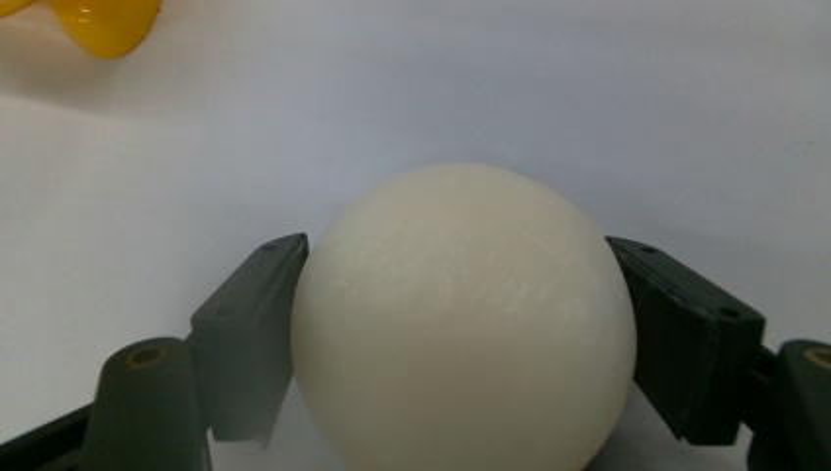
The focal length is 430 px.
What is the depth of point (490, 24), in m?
0.138
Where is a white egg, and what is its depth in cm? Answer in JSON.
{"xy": [463, 320], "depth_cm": 7.0}
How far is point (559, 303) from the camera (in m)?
0.071
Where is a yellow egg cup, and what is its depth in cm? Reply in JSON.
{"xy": [108, 24], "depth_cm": 14.3}
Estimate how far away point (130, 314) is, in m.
0.124
